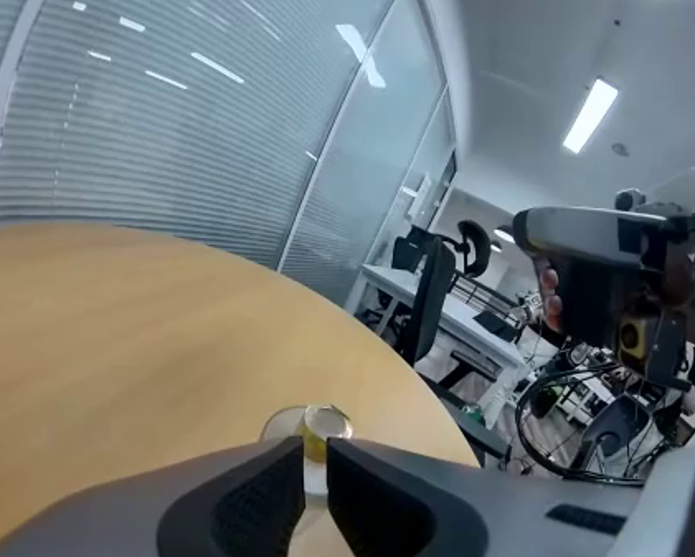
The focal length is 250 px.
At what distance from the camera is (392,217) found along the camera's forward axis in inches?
88.45

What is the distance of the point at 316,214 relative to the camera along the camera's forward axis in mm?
1312

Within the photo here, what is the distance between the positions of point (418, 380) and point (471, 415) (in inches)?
25.78

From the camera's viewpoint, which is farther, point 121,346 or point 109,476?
point 121,346

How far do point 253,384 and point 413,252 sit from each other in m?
2.23

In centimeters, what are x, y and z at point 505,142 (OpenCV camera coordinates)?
(236.0, -206.3, 331.3)

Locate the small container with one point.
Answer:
[319,428]

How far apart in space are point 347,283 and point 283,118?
1.46 metres

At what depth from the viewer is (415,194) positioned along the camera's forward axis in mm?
2461

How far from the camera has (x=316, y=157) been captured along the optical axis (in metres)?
1.10

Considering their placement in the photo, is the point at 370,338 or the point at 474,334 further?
the point at 474,334

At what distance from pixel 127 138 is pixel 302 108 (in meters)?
0.65

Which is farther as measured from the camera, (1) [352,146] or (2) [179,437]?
(1) [352,146]

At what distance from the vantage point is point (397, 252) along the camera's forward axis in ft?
8.14

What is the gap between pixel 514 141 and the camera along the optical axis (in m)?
3.24

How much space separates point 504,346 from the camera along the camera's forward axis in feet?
3.72

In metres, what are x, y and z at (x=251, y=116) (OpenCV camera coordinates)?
(-0.304, -0.554, 0.747)

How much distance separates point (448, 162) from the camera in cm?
301.5
